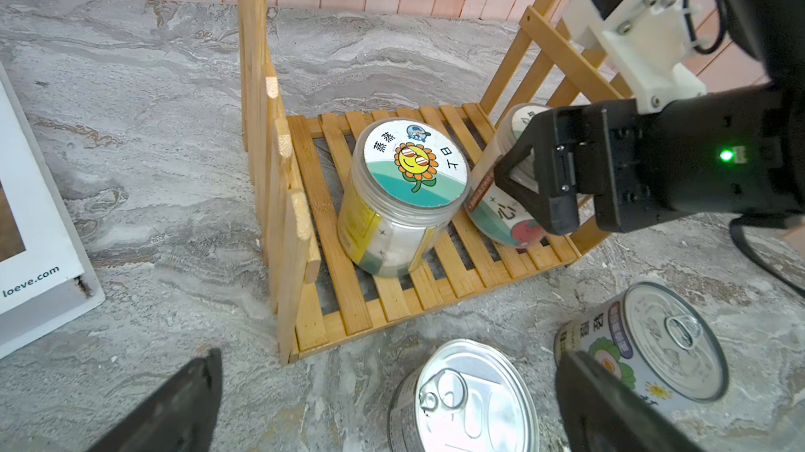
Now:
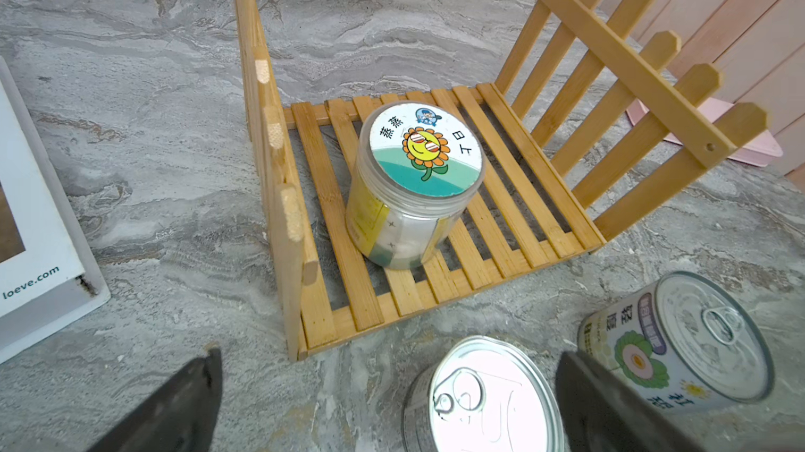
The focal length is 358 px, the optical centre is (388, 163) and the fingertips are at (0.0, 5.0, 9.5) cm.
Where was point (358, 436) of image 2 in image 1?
[346, 437]
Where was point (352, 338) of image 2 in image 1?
[342, 341]
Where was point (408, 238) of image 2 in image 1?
[397, 246]
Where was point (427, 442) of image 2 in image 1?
[412, 438]
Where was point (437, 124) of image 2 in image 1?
[427, 140]
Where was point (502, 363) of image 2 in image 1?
[483, 365]
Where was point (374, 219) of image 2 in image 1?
[366, 228]
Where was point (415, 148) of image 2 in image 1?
[406, 162]
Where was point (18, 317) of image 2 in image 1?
[15, 316]
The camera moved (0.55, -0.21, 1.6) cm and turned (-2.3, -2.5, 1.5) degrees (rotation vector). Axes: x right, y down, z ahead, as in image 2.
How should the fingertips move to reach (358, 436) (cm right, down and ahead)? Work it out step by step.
Match in image 1: (346, 437)
Lens distortion: small
Corrected for the turn = (346, 437) rotated by (2.3, 2.5, -1.5) degrees = (370, 415)
Shift in y = 415 − 436 = -21 px
Pixels from centre = 415 − 163 = 252 px
Depth = (focal length × move down − pixels from centre × move ahead) ÷ shift = (358 × (-0.21) − 252 × 1.6) ÷ (-21) = (-75.18 − 403.2) ÷ (-21) = -478.38 ÷ (-21) = 22.8 cm
Right of the camera ≈ -1.9 cm
Down from the camera ≈ 16.3 cm
From the fingertips = (right, down, depth) − fingertips = (-1.9, 16.3, 22.8) − (0.0, 5.0, 9.5) = (-1.9, 11.3, 13.3) cm
Would the fingertips close on that exact spot? no
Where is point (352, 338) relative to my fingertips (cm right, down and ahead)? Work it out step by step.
Match in image 1: (342, 341)
Lens distortion: small
Corrected for the turn = (342, 341) rotated by (2.3, 2.5, -1.5) degrees = (363, 324)
Shift in y = 324 − 338 = -14 px
Pixels from centre = 324 − 163 = 161 px
Depth = (focal length × move down − pixels from centre × move ahead) ÷ shift = (358 × (-0.21) − 161 × 1.6) ÷ (-14) = (-75.18 − 257.6) ÷ (-14) = -332.78 ÷ (-14) = 23.8 cm
Right of the camera ≈ -2.4 cm
Down from the camera ≈ 10.9 cm
From the fingertips = (right, down, depth) − fingertips = (-2.4, 10.9, 23.8) − (0.0, 5.0, 9.5) = (-2.4, 5.9, 14.3) cm
Would the fingertips close on that exact spot? no
